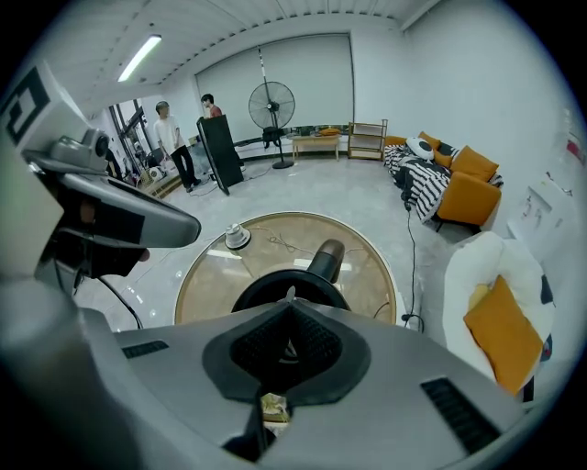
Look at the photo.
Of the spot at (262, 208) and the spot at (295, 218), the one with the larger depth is the spot at (262, 208).
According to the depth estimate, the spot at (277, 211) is 1.39 m from the camera.
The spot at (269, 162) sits 2.79 m from the camera.
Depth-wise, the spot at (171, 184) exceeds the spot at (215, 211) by 1.13 m.
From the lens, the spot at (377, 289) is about 0.30 m away.
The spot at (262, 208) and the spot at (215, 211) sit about 0.68 m from each other.
